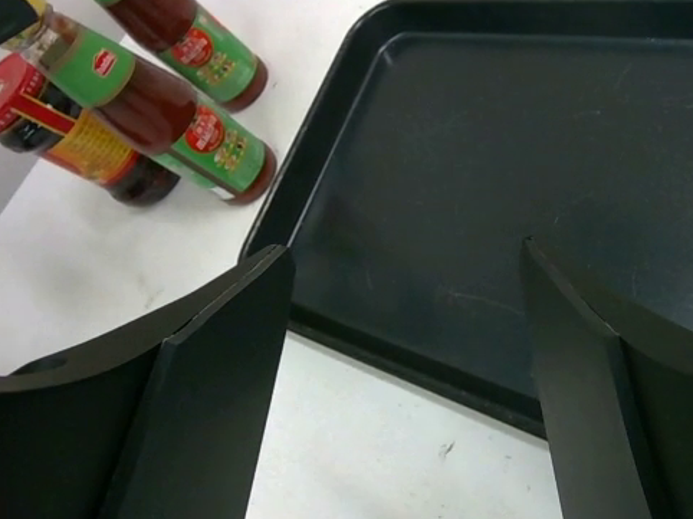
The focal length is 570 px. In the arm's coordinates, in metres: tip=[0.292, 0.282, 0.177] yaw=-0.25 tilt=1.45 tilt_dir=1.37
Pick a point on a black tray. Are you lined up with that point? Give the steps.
Black tray: at (685, 141)
Spot straight below the gripper: (558, 379)
Gap right in the picture ≈ 0.084 m
Gap up in the picture ≈ 0.109 m
Picture right, in the arm's axes = (cos(yaw), sin(yaw)) = (cos(-0.25), sin(-0.25)) = (0.969, -0.247)
Picture up, in the arm's axes = (-sin(yaw), cos(yaw)) = (0.247, 0.969)
Move = gap right × picture right + gap up × picture up = 0.084 × (0.969, -0.247) + 0.109 × (0.247, 0.969) = (0.108, 0.085) m
Target = tip + move = (0.292, 0.282) + (0.108, 0.085) = (0.400, 0.367) m
Distance to move = √(0.108² + 0.085²) = 0.137 m
Lined up (within 0.02 m)? 0.137 ≥ 0.02, so no
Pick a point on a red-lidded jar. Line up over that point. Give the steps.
Red-lidded jar: at (16, 105)
Spot straight below the gripper: (558, 379)
Gap right in the picture ≈ -0.291 m
Gap up in the picture ≈ 0.175 m
Picture right, in the arm's axes = (cos(yaw), sin(yaw)) = (cos(-0.25), sin(-0.25)) = (0.969, -0.247)
Picture up, in the arm's axes = (-sin(yaw), cos(yaw)) = (0.247, 0.969)
Move = gap right × picture right + gap up × picture up = -0.291 × (0.969, -0.247) + 0.175 × (0.247, 0.969) = (-0.239, 0.241) m
Target = tip + move = (0.292, 0.282) + (-0.239, 0.241) = (0.053, 0.523) m
Distance to move = √((-0.239)² + 0.241²) = 0.339 m
Already lined up (within 0.02 m)? 0.339 ≥ 0.02, so no
